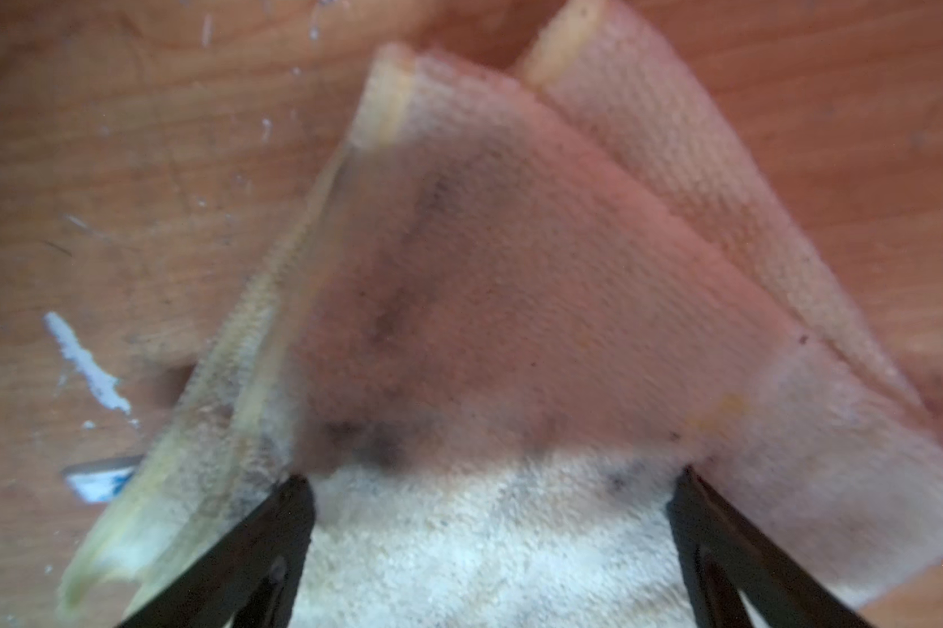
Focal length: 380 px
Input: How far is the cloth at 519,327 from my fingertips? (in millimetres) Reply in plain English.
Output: The gap is 43 millimeters.
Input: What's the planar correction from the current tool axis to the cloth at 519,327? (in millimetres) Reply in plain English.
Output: Move the gripper 5 millimeters to the right and 42 millimeters up.
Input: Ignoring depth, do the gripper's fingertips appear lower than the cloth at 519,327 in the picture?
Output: Yes.
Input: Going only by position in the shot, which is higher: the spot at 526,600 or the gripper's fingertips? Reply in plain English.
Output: The gripper's fingertips are higher in the shot.
